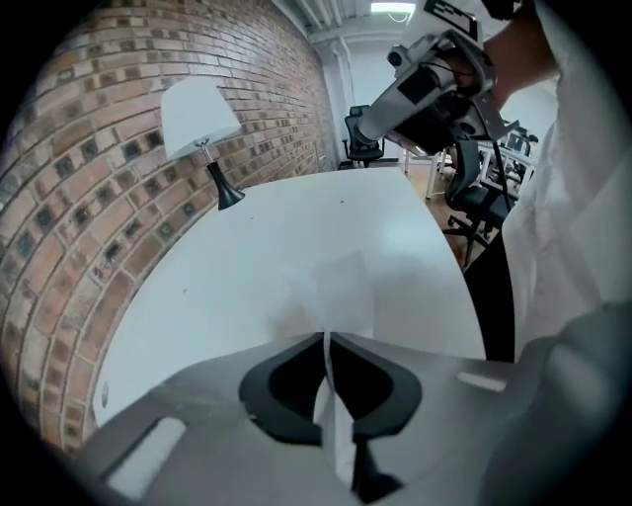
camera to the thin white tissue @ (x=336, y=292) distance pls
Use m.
About 0.144 m.
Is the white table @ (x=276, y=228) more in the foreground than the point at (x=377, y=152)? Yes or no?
yes
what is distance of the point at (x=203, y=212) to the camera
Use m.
I'd say 0.420 m.
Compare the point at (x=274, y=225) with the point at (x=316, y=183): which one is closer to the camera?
Should be the point at (x=274, y=225).
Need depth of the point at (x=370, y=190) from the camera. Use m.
It's roughly 0.275 m from the lens.
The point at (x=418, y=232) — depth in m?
The point at (x=418, y=232) sits about 0.170 m away.
